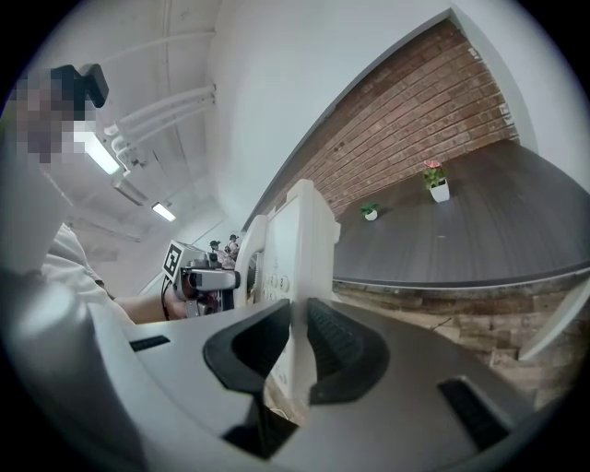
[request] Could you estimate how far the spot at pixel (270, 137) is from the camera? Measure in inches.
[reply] 44.8 inches
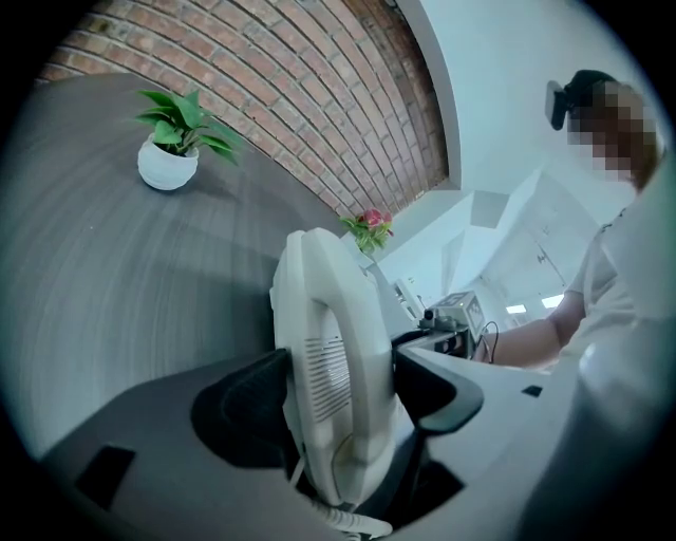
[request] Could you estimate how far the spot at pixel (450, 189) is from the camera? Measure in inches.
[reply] 30.4 inches
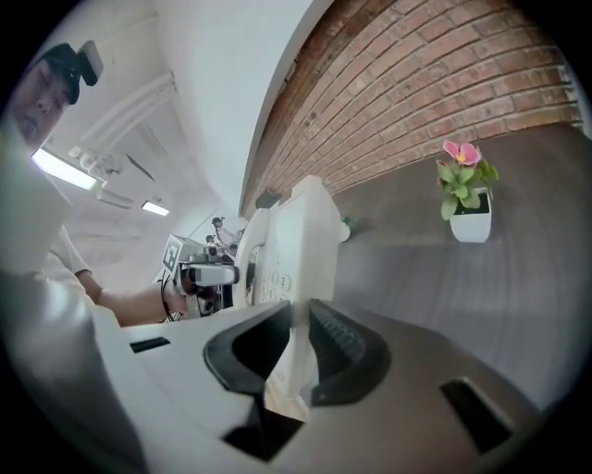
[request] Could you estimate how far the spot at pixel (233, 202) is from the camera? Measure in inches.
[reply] 117.0 inches
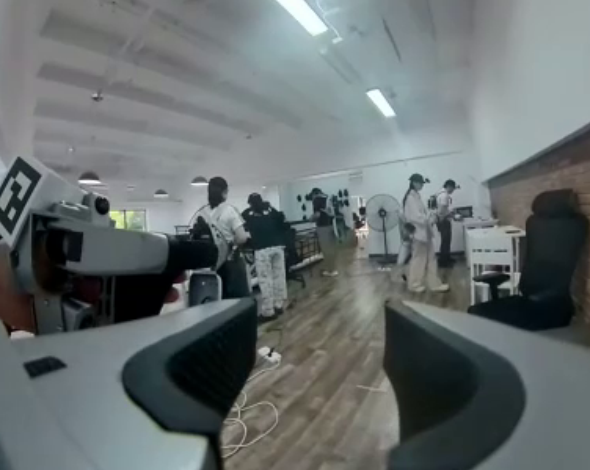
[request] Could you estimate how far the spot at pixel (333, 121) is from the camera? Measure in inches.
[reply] 177.2 inches
